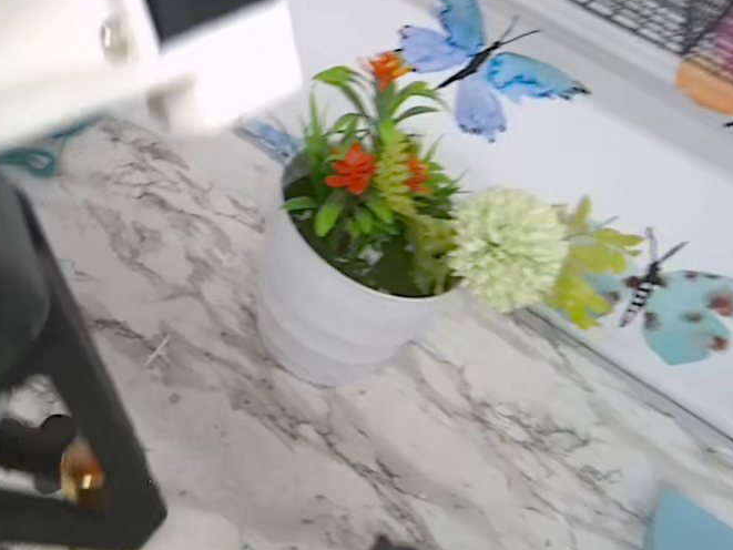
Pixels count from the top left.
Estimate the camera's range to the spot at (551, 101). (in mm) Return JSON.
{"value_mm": 599}
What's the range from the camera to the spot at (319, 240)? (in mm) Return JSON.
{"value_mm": 478}
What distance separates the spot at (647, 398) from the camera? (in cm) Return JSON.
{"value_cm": 65.8}
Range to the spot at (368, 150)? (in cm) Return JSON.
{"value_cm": 43.4}
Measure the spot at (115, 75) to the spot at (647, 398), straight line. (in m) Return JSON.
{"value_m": 0.592}
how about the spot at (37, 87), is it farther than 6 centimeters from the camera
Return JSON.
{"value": true}
